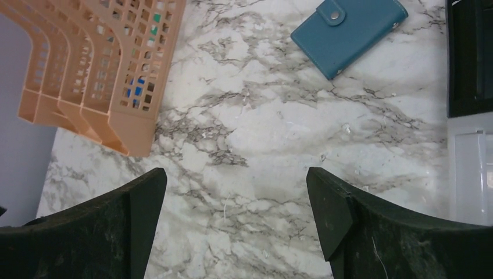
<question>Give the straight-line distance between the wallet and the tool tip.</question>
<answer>The fingertips are 237 millimeters from the wallet.</answer>
